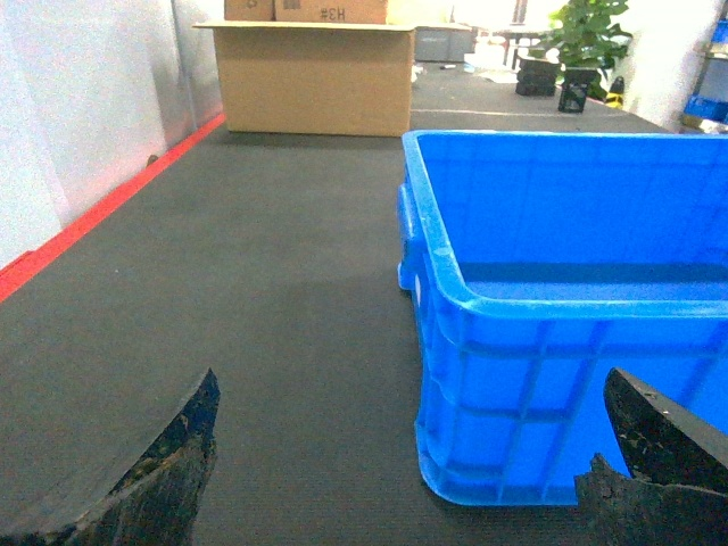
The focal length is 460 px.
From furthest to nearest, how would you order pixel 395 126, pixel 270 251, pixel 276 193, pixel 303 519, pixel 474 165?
pixel 395 126 > pixel 276 193 > pixel 270 251 > pixel 474 165 > pixel 303 519

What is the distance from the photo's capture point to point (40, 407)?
0.379 metres

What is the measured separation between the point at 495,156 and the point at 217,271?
1.167 feet

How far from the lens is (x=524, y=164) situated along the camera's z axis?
50.3cm

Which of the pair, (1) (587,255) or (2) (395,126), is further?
(2) (395,126)

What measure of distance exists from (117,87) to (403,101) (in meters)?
0.600

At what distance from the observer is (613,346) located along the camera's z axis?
0.236 metres

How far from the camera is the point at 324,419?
0.373 m

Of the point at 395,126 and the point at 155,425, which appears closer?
the point at 155,425

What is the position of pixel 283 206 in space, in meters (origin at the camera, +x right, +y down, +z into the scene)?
(-0.149, -0.128, 0.761)

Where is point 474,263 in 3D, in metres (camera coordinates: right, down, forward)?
(0.123, -0.026, 0.565)

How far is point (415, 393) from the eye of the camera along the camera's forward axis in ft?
1.307

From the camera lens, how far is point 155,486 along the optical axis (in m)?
0.076

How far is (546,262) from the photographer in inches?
22.31

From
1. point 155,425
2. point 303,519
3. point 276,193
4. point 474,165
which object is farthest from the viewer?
point 276,193

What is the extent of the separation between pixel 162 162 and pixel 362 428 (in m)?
0.818

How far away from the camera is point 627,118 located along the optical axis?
141.0 centimetres

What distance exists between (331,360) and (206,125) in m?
1.028

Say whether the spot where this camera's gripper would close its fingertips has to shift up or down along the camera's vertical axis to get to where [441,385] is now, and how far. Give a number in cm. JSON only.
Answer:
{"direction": "down", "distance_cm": 3.7}

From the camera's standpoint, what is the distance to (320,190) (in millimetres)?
827

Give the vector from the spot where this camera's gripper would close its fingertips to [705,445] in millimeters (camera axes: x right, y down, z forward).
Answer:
(46, 4, -25)

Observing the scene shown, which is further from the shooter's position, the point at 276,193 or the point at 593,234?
the point at 276,193

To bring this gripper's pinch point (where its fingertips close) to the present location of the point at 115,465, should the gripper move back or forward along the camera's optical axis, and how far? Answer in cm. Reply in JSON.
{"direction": "back", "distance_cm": 2.9}

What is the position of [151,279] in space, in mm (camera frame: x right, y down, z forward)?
(-269, -6, 556)

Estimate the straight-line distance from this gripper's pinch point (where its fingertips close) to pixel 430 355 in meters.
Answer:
0.184

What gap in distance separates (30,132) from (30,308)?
11.10 inches

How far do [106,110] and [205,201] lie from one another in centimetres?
24.8
